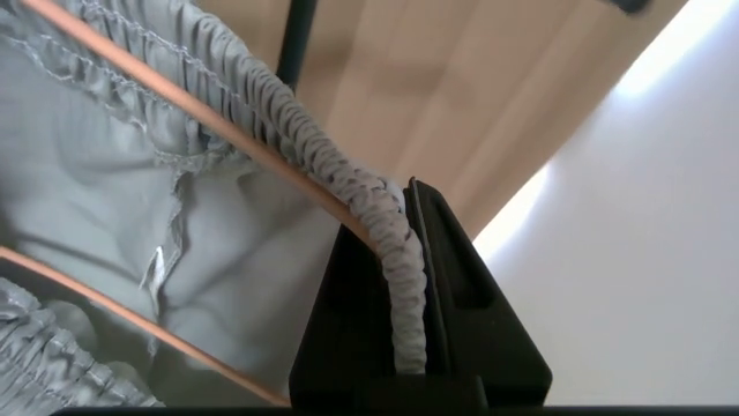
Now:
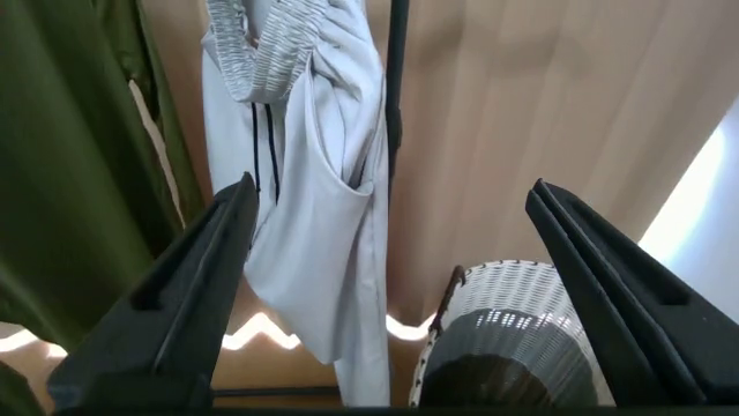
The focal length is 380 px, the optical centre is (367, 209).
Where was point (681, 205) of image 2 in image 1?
[511, 220]
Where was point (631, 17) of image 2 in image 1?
[507, 63]
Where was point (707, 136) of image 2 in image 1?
[538, 168]
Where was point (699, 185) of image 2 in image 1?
[526, 207]
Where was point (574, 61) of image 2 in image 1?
[453, 93]
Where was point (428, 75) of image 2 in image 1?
[307, 91]
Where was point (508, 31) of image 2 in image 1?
[397, 58]
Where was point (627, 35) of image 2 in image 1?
[501, 77]
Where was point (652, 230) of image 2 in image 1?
[487, 235]
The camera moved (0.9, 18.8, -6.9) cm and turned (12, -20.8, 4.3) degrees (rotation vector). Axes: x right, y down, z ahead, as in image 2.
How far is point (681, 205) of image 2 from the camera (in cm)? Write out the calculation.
Same point in image 1: (511, 220)
Lens distortion: small
With the camera's turn undone = (511, 220) rotated by (-12, 20.8, -4.3) degrees = (716, 295)
Shift in y = 295 - 205 = 90 px
Pixels from centre = 295 - 209 = 86 px
Depth = (focal length * move down - pixels from centre * move ahead) / shift = (380 * 18.8 - 86 * (-6.9)) / 90 = (7144 - (-593.4)) / 90 = 7737.4 / 90 = 86.0 cm
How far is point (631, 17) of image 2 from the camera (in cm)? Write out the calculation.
Same point in image 1: (507, 63)
Lens distortion: small
With the camera's turn undone = (507, 63) rotated by (-12, 20.8, -4.3) degrees = (668, 110)
Shift in y = 110 - 17 = 93 px
Pixels from centre = 110 - 209 = -99 px
Depth = (focal length * move down - pixels from centre * move ahead) / shift = (380 * 18.8 - (-99) * (-6.9)) / 93 = (7144 - 683.1) / 93 = 6460.9 / 93 = 69.5 cm
